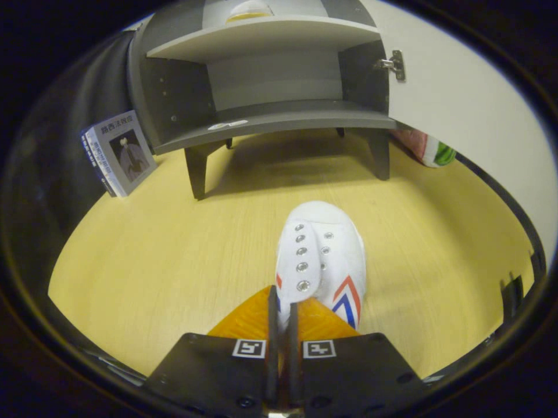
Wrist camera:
Q1. Report the depth value at the shoe cabinet @ (265,75). Round it.
A1. Around 39 centimeters.

Q2. What is the depth value of the spot at pixel (424,329)? Round it.
A2. Around 10 centimeters.

Q3. camera to the spot at pixel (253,98) distance pls
Round it.
A3. Around 44 centimeters.

Q4. How far from the camera would you say the spot at pixel (356,290) is? Round it.
A4. Around 13 centimeters.

Q5. From where the camera sits, does the spot at pixel (336,302) lie nearer than the spot at pixel (191,121)? (yes/no)
A5. Yes.

Q6. quick q: the spot at pixel (264,102) farther from cam than the spot at pixel (139,262)? (yes/no)
A6. Yes.

